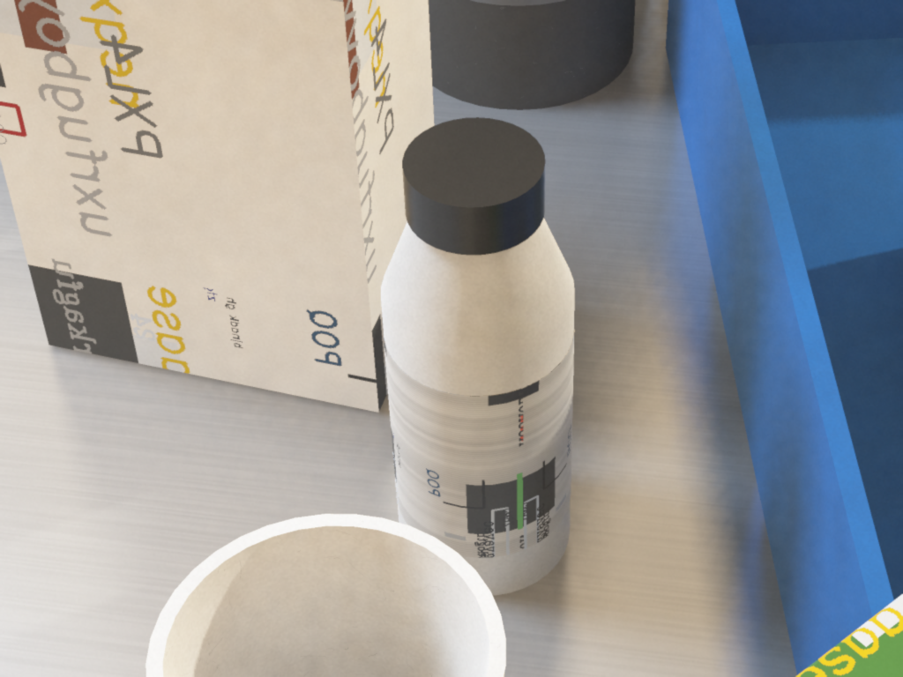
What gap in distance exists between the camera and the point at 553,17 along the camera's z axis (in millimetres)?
567

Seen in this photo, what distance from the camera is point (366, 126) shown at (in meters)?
0.437

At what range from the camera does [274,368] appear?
49.6cm

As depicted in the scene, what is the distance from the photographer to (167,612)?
0.339m

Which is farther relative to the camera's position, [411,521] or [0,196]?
[0,196]

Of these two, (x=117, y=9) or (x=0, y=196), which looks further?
(x=0, y=196)

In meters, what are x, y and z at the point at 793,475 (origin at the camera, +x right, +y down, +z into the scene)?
(0.079, 0.032, 0.423)

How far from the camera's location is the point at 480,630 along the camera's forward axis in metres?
0.340

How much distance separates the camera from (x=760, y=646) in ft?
1.434

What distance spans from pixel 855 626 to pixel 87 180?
22.4cm

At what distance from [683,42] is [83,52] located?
20.8 cm

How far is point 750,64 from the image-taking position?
1.570 feet

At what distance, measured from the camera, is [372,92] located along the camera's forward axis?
437mm

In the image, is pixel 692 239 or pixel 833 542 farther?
pixel 692 239

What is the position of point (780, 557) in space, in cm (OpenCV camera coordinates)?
(8.0, 5.3, 44.5)

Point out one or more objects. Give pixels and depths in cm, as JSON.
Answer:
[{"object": "bottle", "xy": [481, 353], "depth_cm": 39.2}]

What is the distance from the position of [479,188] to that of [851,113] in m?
0.240

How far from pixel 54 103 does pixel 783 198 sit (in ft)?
0.590
